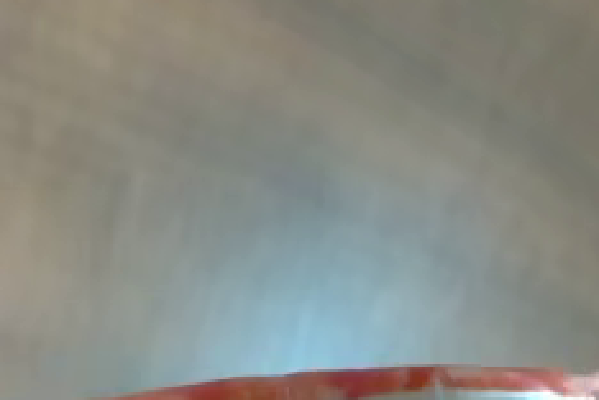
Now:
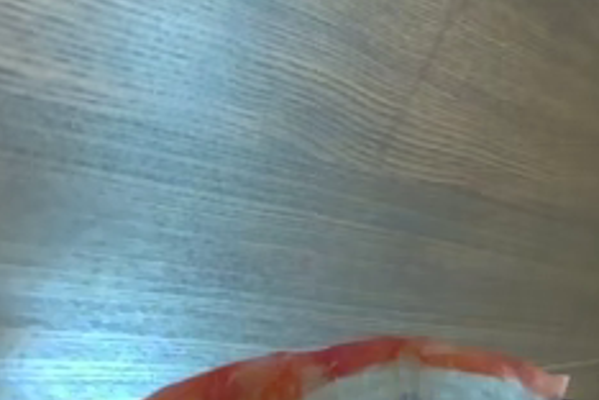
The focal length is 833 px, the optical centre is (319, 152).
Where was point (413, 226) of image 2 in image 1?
out of view
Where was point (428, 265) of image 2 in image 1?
out of view
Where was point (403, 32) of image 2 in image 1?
out of view
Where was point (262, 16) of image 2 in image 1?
out of view
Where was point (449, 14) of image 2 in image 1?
out of view
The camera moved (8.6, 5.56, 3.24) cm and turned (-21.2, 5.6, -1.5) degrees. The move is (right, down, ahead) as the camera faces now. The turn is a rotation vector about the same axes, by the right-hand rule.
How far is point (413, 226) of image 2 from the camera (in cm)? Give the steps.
Same point in image 1: out of view, so can't triangulate
Depth by eye ≈ 41.9 cm
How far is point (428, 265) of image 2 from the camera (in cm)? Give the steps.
Same point in image 1: out of view, so can't triangulate
Depth by eye ≈ 44.3 cm
